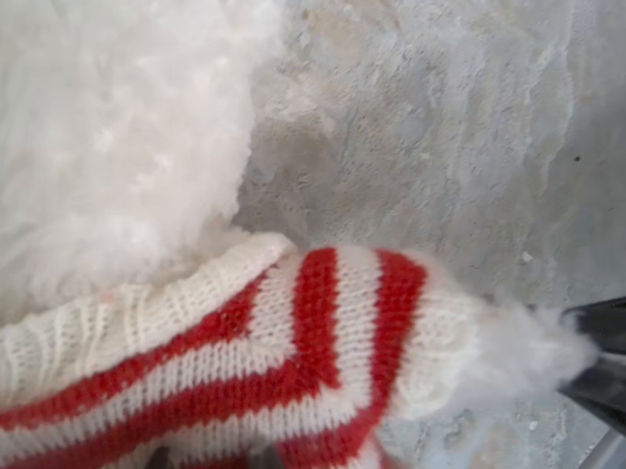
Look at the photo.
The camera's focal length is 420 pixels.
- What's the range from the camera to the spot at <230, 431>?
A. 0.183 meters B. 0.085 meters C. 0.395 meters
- B
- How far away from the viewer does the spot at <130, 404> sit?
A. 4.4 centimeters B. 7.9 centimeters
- B
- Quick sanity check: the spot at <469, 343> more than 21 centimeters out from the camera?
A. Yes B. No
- B
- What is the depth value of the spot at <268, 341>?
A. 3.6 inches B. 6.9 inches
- A
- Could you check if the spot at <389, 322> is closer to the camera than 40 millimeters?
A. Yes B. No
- B
